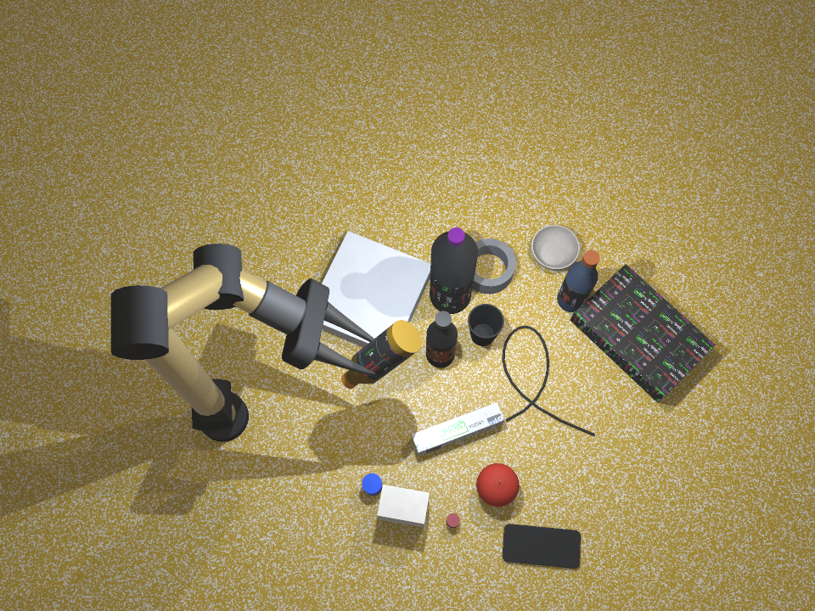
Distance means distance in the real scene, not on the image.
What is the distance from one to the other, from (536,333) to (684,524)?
47.0cm

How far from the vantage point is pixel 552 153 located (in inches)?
77.11

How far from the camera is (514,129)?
1.980 meters

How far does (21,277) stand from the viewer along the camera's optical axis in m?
1.875

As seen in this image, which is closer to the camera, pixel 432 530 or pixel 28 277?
pixel 432 530

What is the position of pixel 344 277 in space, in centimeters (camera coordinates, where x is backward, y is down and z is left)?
(-181.8, -5.7, 13.2)

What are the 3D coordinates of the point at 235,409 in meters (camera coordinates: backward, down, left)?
(-1.738, 0.207, 0.342)

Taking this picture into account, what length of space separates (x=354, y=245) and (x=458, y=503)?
1.878 ft

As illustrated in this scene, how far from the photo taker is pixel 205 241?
1.897m

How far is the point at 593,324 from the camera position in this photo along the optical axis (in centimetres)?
177.1

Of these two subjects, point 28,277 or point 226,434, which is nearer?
point 226,434

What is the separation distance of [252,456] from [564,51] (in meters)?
1.166

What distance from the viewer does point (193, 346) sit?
5.967ft

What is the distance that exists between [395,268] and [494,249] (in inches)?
8.49

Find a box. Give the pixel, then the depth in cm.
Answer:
(458,428), 171.2 cm

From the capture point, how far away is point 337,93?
2.016 metres

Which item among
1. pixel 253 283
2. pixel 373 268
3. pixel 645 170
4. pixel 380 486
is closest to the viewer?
pixel 253 283

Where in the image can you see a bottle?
(384, 353)

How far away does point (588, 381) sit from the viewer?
1784 mm
